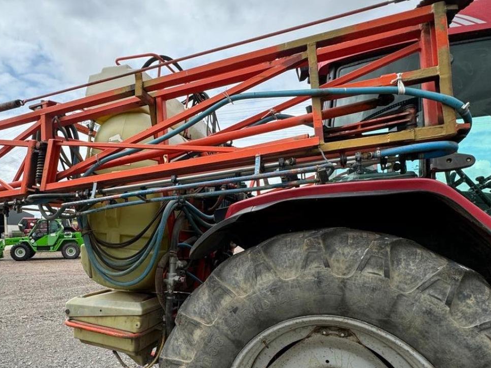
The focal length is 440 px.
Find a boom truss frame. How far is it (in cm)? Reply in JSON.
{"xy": [211, 146], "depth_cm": 238.0}
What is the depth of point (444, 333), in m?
1.580
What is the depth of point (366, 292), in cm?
166.3
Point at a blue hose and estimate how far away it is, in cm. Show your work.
Position in the image: (294, 92)
Endpoints: (86, 173), (462, 102)
Size in pixels = √((462 − 86)² + (173 − 102)²) = 383 px
True size ≈ 169.2 cm
Depth = focal length × true size ÷ size in pixels = 440 × 169.2 ÷ 383 = 194.4 cm
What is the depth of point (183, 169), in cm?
225.8
